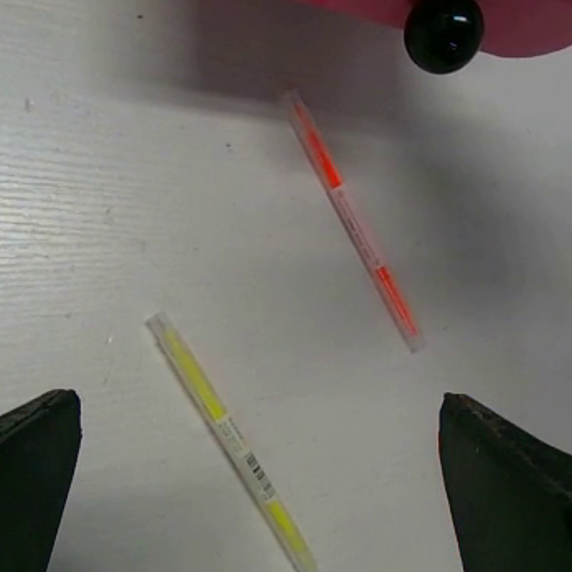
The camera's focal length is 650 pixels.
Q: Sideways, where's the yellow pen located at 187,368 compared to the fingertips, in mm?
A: 36 mm to the left or so.
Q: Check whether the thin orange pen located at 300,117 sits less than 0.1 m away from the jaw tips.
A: no
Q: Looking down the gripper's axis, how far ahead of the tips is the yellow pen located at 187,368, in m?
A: 0.086 m ahead.
